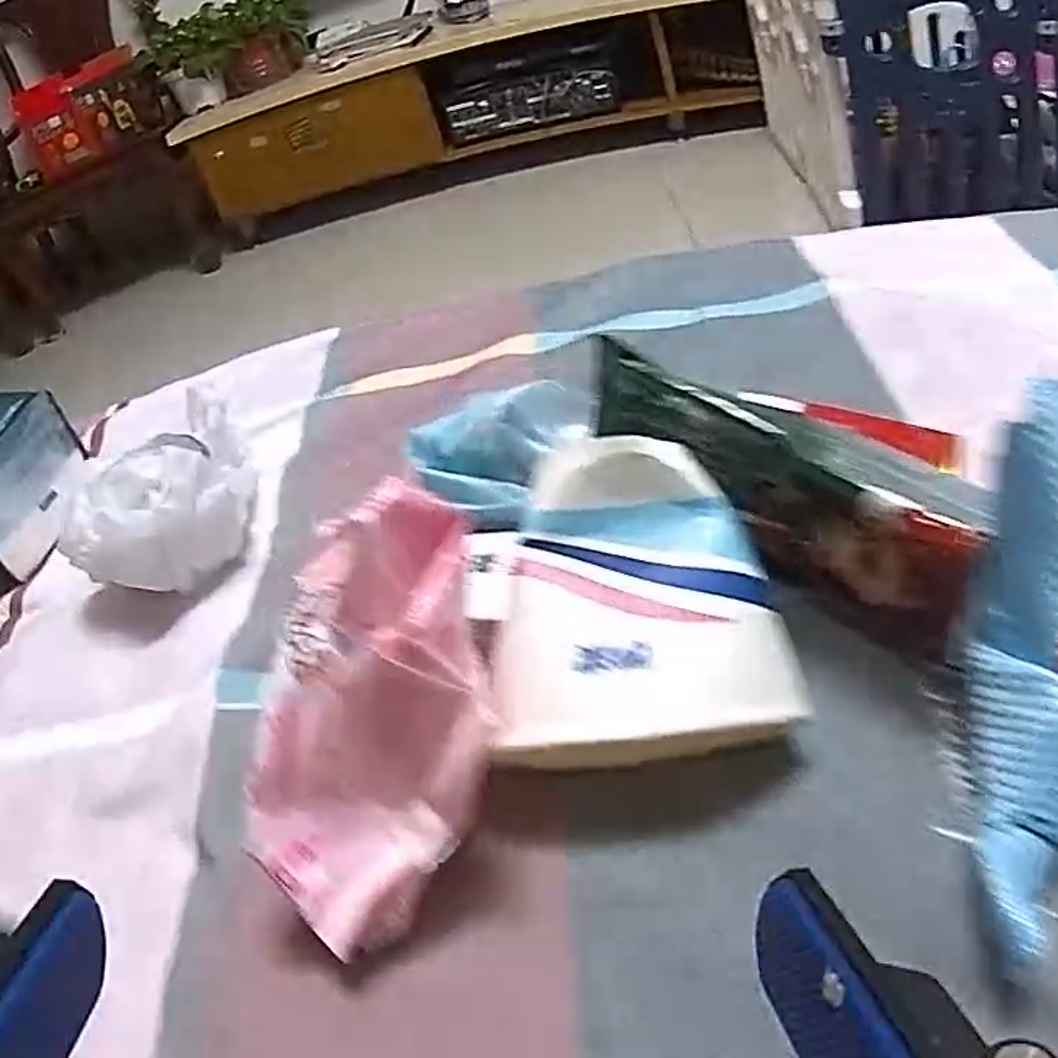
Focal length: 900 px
<question>Toward the dark snack bag at column 786, row 486, how far does the pink plastic bag at column 379, row 705 need to go in each camera direction: left/right, up/down, forward/back? No need to be exact.</question>
<answer>right by 113 millimeters; up by 59 millimeters; forward by 21 millimeters</answer>
<question>In this wrist-camera shot, is the white paper tub at column 641, row 646 to the right or the left of the pink plastic bag at column 379, row 705?</question>
<answer>right</answer>
<question>From this view, does the pink plastic bag at column 379, row 705 appear narrower than 40 millimeters? Answer yes or no.</question>
<answer>no</answer>
<question>For the dark snack bag at column 786, row 486 to end up at the blue cloth at column 1026, row 705, does it shift right or left?</question>
<answer>right</answer>
<question>in the photo, does the blue cloth at column 1026, row 705 have to go down or up to get to the dark snack bag at column 786, row 486?</question>
<answer>up</answer>
<question>To be placed on the white paper tub at column 641, row 646, does the dark snack bag at column 786, row 486 have to go down or up in the frame?</question>
<answer>down</answer>
